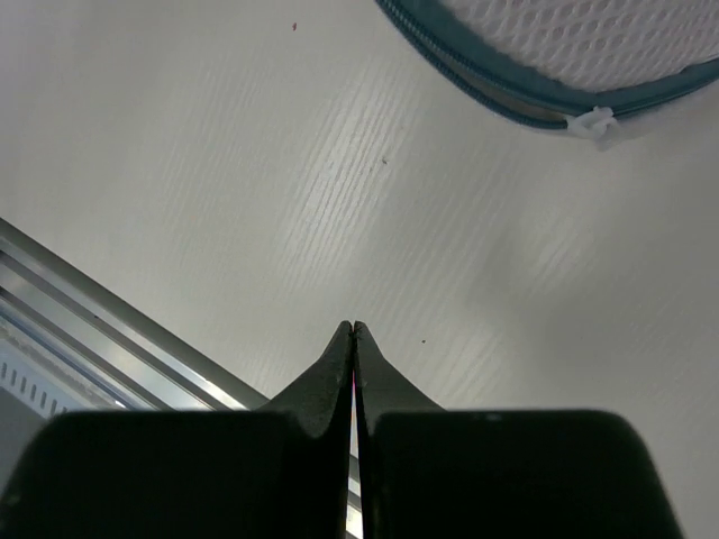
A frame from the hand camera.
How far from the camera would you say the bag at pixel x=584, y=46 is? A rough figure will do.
0.19 m, roughly.
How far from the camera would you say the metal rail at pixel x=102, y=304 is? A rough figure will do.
0.31 m, roughly.
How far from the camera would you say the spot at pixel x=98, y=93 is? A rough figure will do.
0.27 m, roughly.
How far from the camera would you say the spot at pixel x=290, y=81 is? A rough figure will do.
0.23 m, roughly.
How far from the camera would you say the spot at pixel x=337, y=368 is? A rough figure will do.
0.10 m, roughly.
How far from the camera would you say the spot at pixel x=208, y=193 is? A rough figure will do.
0.26 m, roughly.
